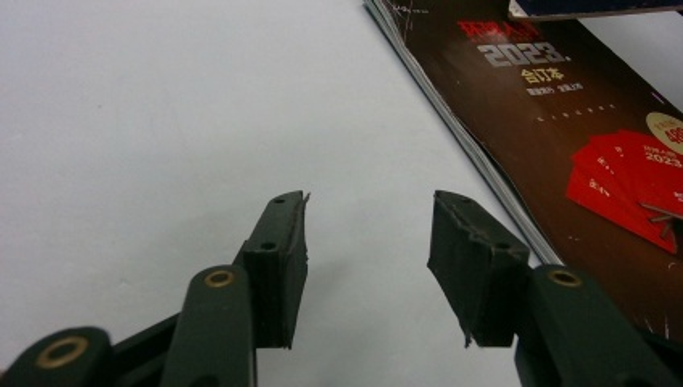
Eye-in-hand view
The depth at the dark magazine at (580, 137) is 218 millimetres.
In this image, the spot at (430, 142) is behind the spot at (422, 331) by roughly 58 millimetres.
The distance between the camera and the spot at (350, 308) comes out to 132 millimetres.
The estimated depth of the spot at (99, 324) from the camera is 109 millimetres.
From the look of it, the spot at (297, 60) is 203 millimetres from the camera.
